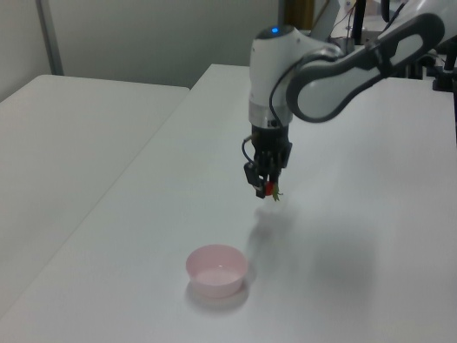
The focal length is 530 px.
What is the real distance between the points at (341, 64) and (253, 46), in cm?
17.5
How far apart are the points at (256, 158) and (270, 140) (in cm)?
5.3
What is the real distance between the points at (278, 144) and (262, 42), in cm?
20.9
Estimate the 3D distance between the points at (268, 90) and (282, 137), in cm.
11.4
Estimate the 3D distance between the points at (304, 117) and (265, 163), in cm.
19.2
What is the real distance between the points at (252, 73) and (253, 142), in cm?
15.0
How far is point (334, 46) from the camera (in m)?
0.960
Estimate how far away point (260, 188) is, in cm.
112.7
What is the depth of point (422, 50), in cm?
82.2
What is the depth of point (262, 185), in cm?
111.9
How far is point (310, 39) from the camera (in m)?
0.949
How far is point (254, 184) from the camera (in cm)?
110.9
